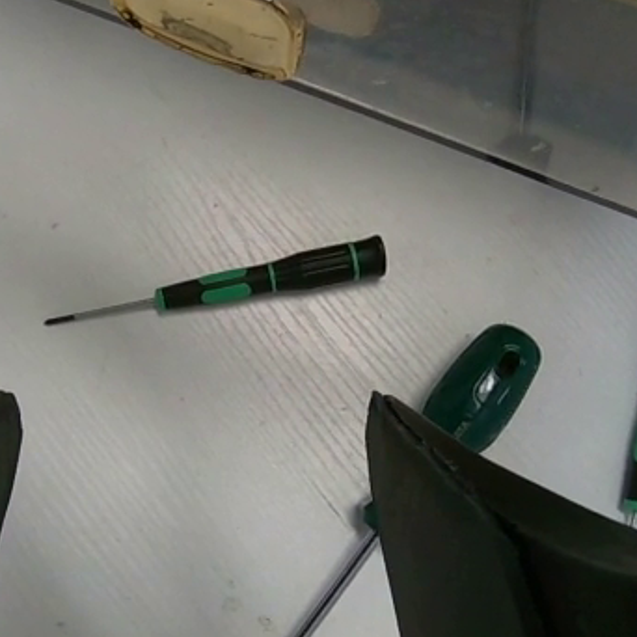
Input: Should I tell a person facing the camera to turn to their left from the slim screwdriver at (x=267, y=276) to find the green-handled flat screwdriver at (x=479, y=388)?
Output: Yes.
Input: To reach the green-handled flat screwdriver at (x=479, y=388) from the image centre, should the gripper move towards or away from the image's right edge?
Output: Towards.
